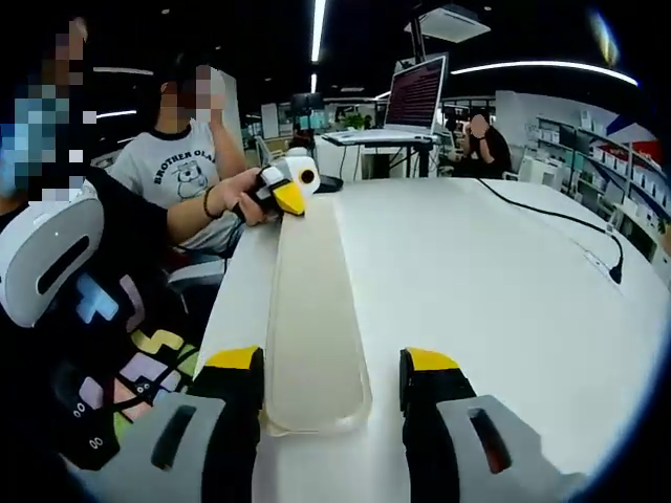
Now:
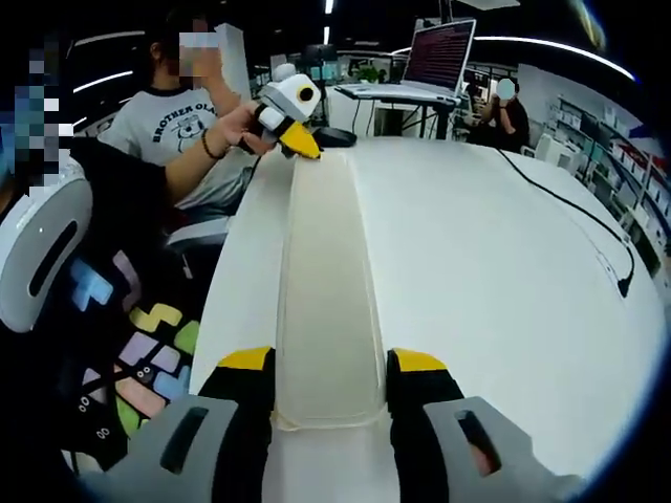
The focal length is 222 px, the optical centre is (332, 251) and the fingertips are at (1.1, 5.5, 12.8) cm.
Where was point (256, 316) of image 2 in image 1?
[253, 338]
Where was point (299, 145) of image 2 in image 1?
[289, 199]
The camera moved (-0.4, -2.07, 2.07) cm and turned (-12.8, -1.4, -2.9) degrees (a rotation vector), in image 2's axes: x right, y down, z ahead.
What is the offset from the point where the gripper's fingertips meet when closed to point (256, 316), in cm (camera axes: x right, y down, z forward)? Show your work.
In image 1: (253, 338)
Lens distortion: small
Without the rotation = (253, 338) rotated by (12.8, 1.4, 2.9) degrees = (261, 281)
Disparity in y = 281 - 316 = -35 px
Pixels from centre = 281 - 251 = 30 px
Depth = (focal length * move down - pixels from centre * move ahead) / disparity = (222 * (-2.07) - 30 * 2.07) / (-35) = (-459.54 - 62.1) / (-35) = -521.64 / (-35) = 14.9 cm
Right of the camera ≈ -5.5 cm
Down from the camera ≈ 4.8 cm
From the fingertips = (right, down, depth) - fingertips = (-5.5, 4.8, 14.9) - (1.1, 5.5, 12.8) = (-6.6, -0.7, 2.1) cm
Between the fingers? no
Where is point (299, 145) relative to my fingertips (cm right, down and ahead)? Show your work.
In image 1: (289, 199)
Lens distortion: too large to triangulate
Depth ≈ 21.5 cm
Right of the camera ≈ -3.6 cm
Down from the camera ≈ -11.4 cm
From the fingertips = (right, down, depth) - fingertips = (-3.6, -11.4, 21.5) - (1.1, 5.5, 12.8) = (-4.7, -16.9, 8.7) cm
Between the fingers? no
